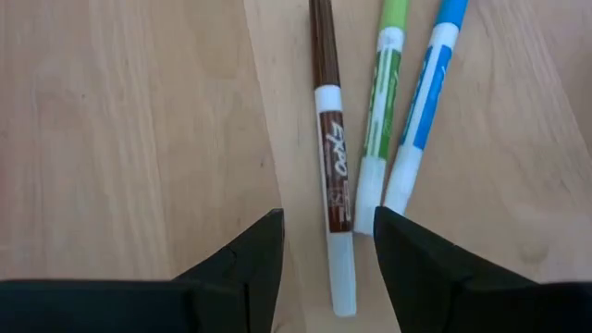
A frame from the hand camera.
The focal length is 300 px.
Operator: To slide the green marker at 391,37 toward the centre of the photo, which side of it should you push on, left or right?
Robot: right
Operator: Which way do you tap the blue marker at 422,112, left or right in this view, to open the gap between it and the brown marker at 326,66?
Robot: right
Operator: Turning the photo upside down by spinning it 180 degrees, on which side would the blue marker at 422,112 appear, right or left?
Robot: left
